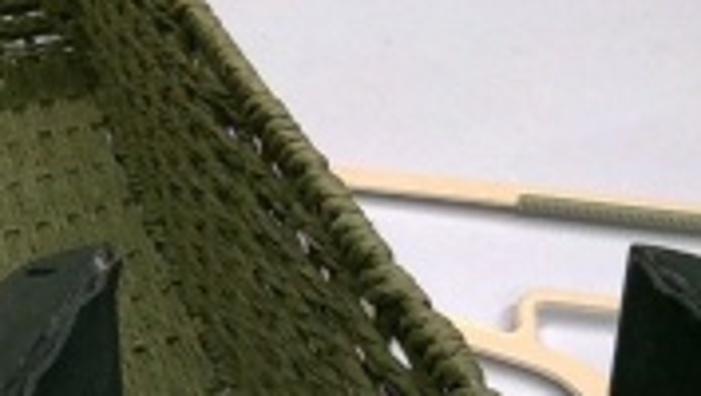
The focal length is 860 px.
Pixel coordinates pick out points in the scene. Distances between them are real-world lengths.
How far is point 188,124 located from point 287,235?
0.064 metres

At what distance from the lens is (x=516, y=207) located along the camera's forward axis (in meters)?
0.352

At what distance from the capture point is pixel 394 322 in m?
0.148

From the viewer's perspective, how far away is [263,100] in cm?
18.6

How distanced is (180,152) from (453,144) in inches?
6.44

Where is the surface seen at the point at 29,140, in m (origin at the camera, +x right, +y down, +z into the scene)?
(-0.132, -0.023, 0.355)

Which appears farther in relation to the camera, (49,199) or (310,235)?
(49,199)

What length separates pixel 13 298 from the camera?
91 mm

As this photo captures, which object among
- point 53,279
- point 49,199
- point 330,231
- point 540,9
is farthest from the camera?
point 540,9

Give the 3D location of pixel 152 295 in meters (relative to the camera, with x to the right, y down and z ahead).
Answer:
(-0.068, 0.034, 0.292)

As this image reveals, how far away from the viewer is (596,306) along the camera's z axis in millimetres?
312

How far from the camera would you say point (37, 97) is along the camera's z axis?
37.7 cm

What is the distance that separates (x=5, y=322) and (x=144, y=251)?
0.748ft

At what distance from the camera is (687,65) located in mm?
451

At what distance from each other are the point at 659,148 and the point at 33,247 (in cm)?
26.9

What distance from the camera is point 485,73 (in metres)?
0.432

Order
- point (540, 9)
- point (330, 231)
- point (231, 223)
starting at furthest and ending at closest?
point (540, 9)
point (231, 223)
point (330, 231)

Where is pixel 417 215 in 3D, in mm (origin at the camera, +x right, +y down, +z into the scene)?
(26, 8, 347)

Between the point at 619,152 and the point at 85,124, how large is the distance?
23.2 cm

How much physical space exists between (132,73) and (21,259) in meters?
0.078

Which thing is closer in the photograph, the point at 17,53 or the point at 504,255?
the point at 504,255

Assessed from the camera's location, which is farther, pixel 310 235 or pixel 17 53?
pixel 17 53

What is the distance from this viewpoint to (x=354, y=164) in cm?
37.0
